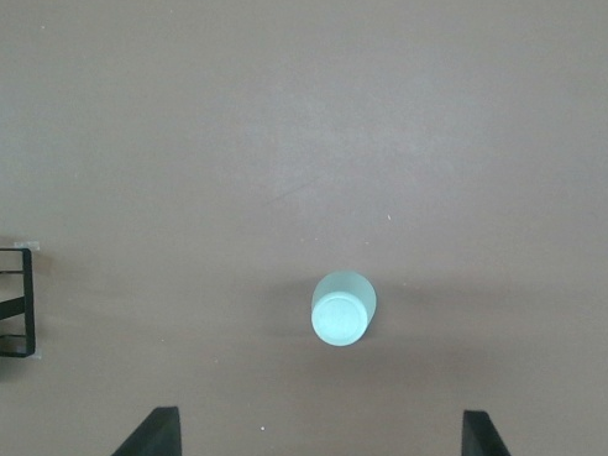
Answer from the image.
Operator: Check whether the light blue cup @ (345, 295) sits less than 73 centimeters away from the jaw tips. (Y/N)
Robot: Y
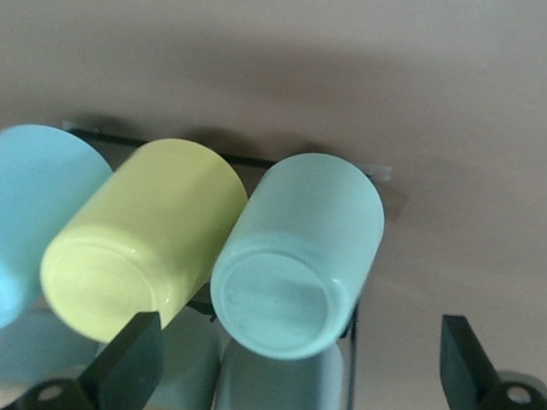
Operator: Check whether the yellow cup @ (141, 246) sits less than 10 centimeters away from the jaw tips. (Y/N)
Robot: Y
